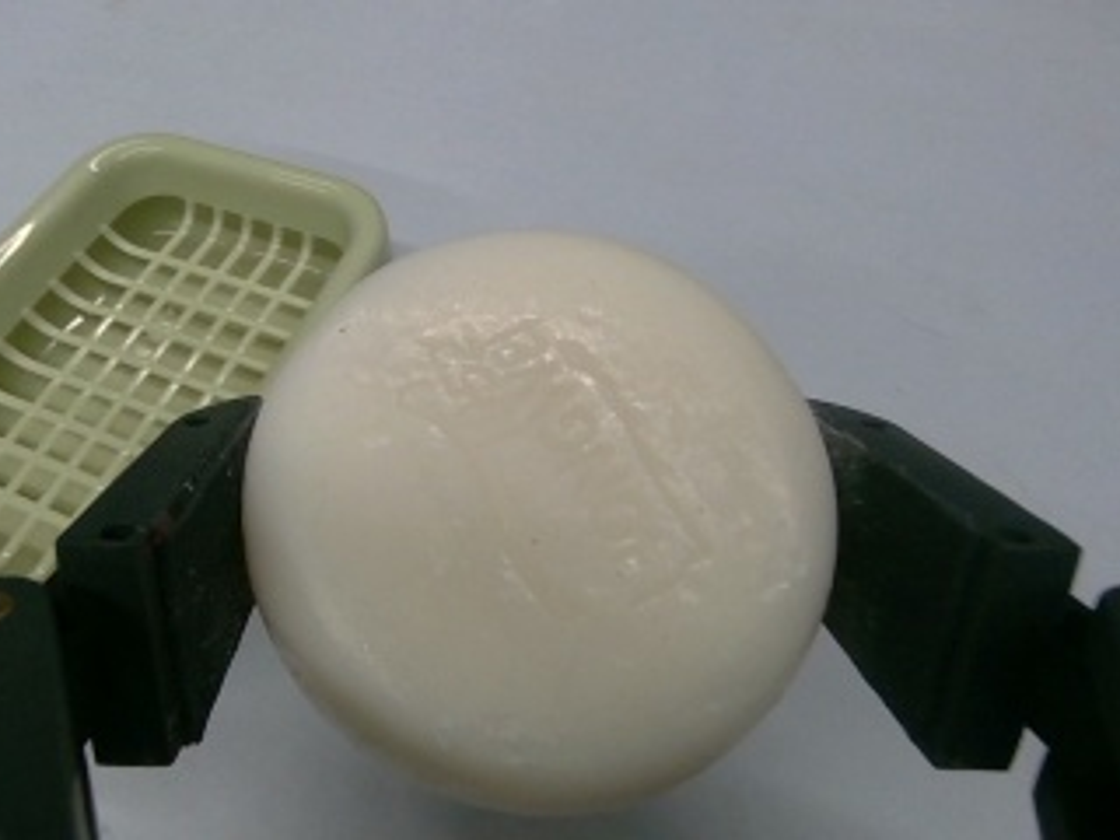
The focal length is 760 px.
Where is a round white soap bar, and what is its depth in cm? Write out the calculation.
Location: (540, 481)
Edges: (330, 313), (744, 726)
Apparent size = sqrt((744 - 330)**2 + (726 - 313)**2) = 585 px
True size ~ 6.0 cm
Depth = focal length * true size / apparent size = 760 * 6.0 / 585 = 7.8 cm
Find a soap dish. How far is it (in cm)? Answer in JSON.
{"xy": [124, 320], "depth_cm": 18.0}
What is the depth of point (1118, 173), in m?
0.218
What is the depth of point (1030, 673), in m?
0.068
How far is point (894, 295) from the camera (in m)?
0.197
